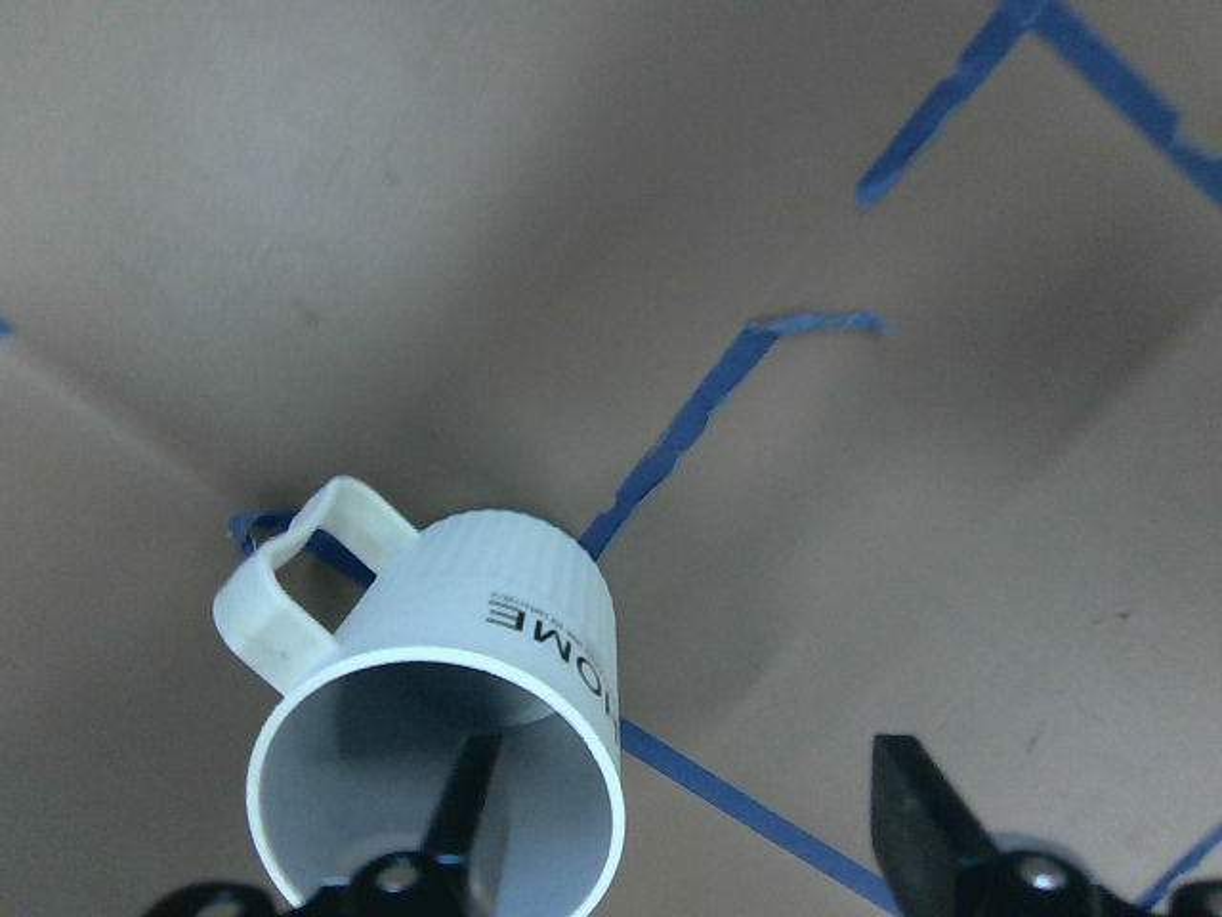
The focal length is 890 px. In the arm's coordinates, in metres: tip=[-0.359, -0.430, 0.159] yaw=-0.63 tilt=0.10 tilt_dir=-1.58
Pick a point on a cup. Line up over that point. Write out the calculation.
Cup: pixel (482, 631)
Going straight down, the gripper lands at: (626, 535)
Offset right in the picture ≈ -0.043 m
Offset up in the picture ≈ 0.005 m (measured parallel to the ground, though from here the point appears below the landing spot)
Picture right, in the arm's axes = (cos(yaw), sin(yaw)) = (cos(-0.63), sin(-0.63)) = (0.808, -0.589)
Picture up, in the arm's axes = (-sin(yaw), cos(yaw)) = (0.589, 0.808)
Move = offset right · picture right + offset up · picture up = -0.043 · (0.808, -0.589) + 0.005 · (0.589, 0.808) = (-0.032, 0.029) m
New position = tip + move = (-0.359, -0.430) + (-0.032, 0.029) = (-0.391, -0.401) m
Length of the move = √((-0.032)² + 0.029²) = 0.043 m
Lined up already (within 0.02 m)? 0.043 ≥ 0.02, so no
